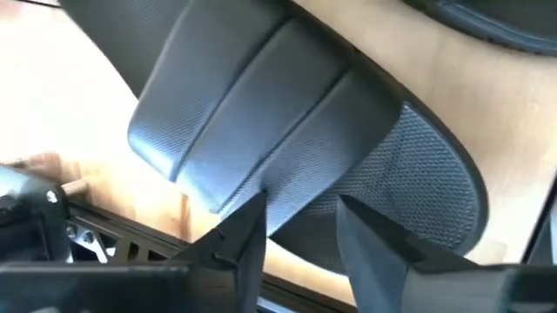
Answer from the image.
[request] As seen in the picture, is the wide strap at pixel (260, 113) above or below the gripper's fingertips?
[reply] above
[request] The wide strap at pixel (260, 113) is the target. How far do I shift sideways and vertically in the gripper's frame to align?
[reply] left by 0.7 inches; up by 1.4 inches
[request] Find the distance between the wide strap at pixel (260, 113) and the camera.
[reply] 4.3 inches
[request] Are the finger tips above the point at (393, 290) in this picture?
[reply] yes
